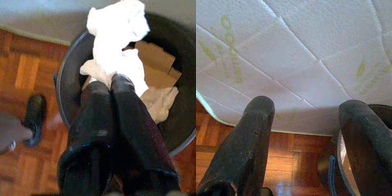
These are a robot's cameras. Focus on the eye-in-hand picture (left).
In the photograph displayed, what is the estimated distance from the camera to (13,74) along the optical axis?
62.7 centimetres

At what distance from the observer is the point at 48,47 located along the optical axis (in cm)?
59.8

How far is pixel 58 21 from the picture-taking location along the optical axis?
0.396 meters

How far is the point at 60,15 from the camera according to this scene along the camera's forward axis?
364 mm

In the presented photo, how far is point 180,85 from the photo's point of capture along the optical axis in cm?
38.1

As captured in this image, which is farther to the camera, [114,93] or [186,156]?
[186,156]

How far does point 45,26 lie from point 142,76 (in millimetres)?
417

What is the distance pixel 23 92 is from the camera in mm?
626

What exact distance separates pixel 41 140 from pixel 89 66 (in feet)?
1.905

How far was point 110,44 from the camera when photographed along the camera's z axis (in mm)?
113

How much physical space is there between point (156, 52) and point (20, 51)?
490 millimetres

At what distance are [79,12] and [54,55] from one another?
29.5 centimetres

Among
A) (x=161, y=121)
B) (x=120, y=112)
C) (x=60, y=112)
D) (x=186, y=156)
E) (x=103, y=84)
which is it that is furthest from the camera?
(x=186, y=156)

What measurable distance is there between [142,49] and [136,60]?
28.8cm

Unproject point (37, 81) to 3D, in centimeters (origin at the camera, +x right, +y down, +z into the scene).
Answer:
(-22.5, -6.1, 61.6)

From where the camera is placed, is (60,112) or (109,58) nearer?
(109,58)

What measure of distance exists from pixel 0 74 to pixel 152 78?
555mm

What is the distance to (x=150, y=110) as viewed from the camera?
395 millimetres

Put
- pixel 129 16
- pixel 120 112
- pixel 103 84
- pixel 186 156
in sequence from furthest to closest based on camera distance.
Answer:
pixel 186 156
pixel 129 16
pixel 103 84
pixel 120 112

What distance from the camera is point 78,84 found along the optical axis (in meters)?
0.405

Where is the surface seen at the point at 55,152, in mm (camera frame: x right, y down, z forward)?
(-163, 207, 628)

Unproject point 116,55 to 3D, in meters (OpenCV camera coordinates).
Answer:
(0.013, -0.029, 0.112)

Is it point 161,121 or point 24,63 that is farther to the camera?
point 24,63
